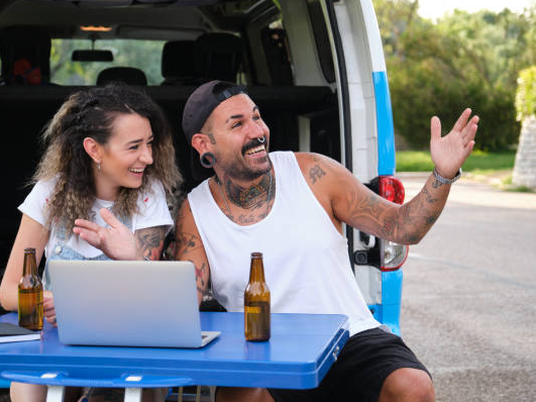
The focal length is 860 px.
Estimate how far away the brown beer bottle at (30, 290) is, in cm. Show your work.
Opposite edges: (30, 247), (30, 330)
Actual size ≈ 24.0 cm
Apparent size = 330 - 247 = 83 px
Distance from the camera = focal length * actual size / apparent size = 860 * 24.0 / 83 = 248.7 cm
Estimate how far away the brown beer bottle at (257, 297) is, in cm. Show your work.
Opposite edges: (257, 252), (257, 342)
Actual size ≈ 23.8 cm
Apparent size = 342 - 252 = 90 px
Distance from the camera = focal length * actual size / apparent size = 860 * 23.8 / 90 = 227.4 cm
